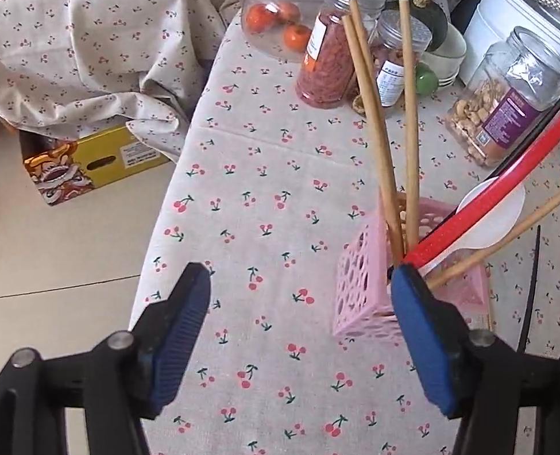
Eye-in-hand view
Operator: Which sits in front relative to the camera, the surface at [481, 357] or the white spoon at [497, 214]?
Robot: The closer one is the surface at [481, 357].
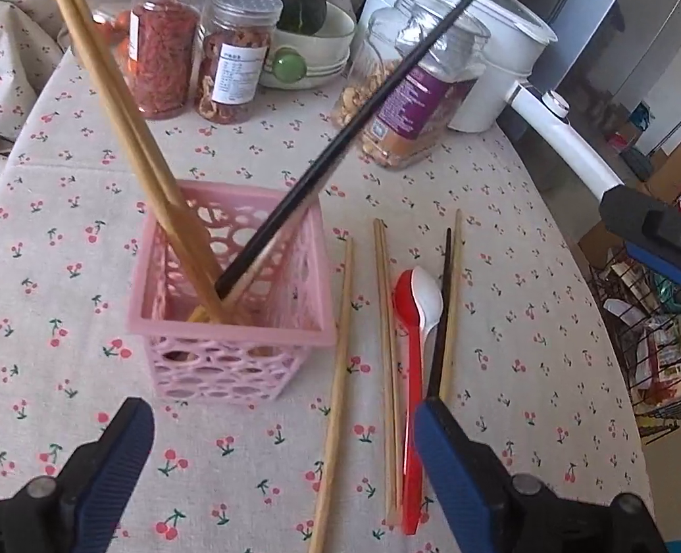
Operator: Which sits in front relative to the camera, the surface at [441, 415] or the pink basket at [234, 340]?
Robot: The closer one is the surface at [441, 415].
